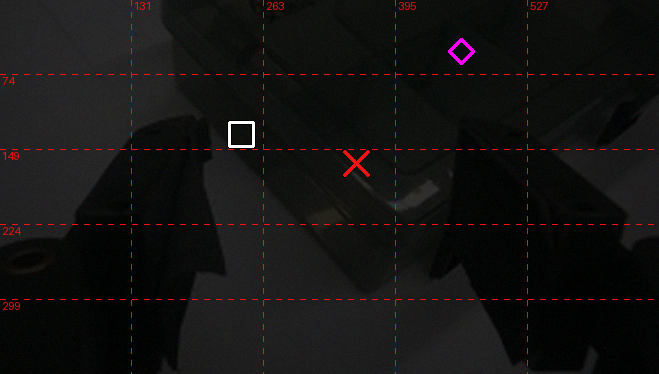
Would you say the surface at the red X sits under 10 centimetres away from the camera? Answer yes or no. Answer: No.
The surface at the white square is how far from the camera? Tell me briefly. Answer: 21.8 centimetres, roughly.
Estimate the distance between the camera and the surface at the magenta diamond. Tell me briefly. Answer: Close to 23.8 centimetres.
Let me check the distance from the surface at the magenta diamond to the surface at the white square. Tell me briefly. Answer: approx 9.7 centimetres
